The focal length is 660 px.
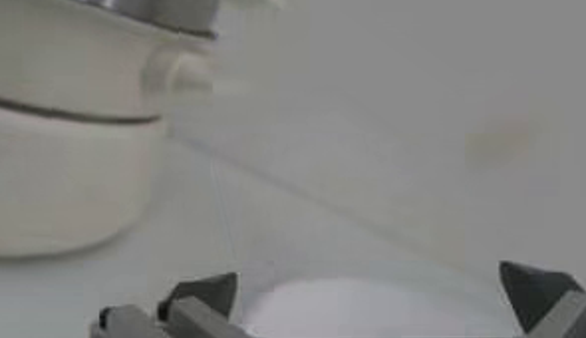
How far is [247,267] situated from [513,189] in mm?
338

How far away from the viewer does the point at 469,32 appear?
66.9cm

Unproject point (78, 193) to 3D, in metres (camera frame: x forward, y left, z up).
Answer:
(0.373, 0.118, -0.013)

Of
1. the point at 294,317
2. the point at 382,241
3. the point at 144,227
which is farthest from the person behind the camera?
the point at 382,241

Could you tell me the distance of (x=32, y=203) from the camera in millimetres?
356

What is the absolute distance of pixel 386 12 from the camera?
68.3 cm

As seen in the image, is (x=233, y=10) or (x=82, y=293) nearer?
(x=82, y=293)

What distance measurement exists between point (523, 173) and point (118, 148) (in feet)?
1.509

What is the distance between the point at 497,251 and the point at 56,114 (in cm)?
51.3

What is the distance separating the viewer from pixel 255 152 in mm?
735

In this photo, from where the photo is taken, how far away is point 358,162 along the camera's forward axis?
2.352 feet

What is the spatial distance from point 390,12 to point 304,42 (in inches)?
3.84

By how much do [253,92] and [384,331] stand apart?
0.352 m

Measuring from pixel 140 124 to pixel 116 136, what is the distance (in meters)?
0.024

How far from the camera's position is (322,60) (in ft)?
2.314

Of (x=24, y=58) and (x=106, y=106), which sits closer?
(x=24, y=58)

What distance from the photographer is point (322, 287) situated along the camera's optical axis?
1.470 feet

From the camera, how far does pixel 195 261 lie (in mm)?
467

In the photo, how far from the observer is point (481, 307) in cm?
61.7

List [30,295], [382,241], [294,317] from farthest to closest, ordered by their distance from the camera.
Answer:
1. [382,241]
2. [294,317]
3. [30,295]

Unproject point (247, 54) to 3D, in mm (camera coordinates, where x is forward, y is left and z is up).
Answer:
(720, 49, 126)

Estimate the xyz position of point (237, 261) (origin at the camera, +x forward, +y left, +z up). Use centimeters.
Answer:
(49.4, 4.0, -6.7)
